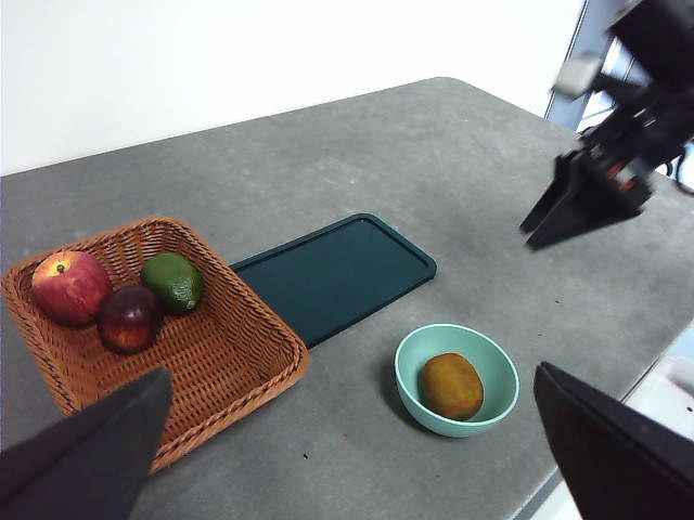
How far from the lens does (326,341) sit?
22.03 inches

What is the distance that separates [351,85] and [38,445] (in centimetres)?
110.1

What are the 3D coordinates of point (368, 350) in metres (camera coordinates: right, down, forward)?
(0.014, 0.102, 0.557)

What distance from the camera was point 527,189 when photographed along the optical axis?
0.876m

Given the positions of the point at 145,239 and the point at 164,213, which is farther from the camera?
the point at 164,213

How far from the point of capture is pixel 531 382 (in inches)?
21.63

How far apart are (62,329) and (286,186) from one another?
0.397m

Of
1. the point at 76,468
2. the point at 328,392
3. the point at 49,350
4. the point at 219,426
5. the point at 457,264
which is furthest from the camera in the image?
the point at 457,264

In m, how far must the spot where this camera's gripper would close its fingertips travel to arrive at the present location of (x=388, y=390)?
0.412

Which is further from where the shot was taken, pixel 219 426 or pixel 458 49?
pixel 458 49

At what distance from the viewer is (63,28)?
2.247ft

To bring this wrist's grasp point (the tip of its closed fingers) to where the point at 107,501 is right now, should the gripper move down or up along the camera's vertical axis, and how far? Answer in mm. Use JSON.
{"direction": "down", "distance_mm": 17}

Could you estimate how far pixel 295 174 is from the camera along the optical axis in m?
0.831

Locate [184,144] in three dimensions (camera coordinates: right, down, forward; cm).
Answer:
(-29.8, -20.4, 86.5)

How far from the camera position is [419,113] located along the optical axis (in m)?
1.085

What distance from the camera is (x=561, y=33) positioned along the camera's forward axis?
156.7 centimetres

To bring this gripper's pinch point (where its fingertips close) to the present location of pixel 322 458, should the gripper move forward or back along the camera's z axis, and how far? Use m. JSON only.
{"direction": "forward", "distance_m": 0.330}

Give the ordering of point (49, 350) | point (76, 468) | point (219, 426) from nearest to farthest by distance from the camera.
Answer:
point (76, 468) → point (219, 426) → point (49, 350)

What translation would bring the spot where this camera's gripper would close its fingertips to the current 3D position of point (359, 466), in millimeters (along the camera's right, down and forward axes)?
(3, 159, 329)

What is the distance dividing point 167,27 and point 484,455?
75.8cm

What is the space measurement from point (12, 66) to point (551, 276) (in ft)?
2.615

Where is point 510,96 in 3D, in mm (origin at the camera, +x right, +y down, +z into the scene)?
(492, -522, 1572)

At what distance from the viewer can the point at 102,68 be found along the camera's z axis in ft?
2.459

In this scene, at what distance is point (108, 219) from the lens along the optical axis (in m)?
0.685

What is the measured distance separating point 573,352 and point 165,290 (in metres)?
0.471

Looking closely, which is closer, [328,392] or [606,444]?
[606,444]

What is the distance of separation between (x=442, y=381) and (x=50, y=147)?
2.258 ft
